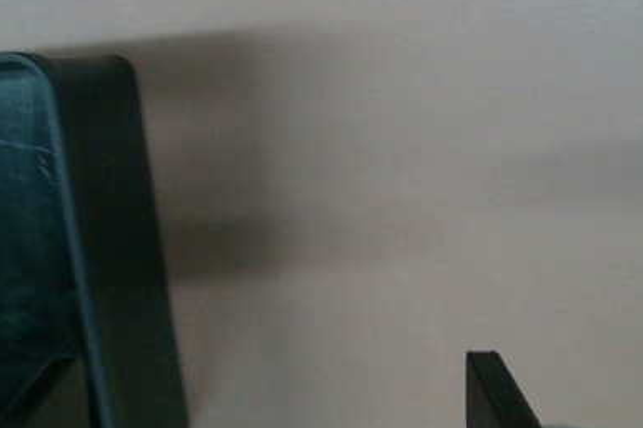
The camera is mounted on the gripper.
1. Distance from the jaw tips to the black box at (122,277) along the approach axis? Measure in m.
0.097
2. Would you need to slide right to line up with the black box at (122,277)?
No.
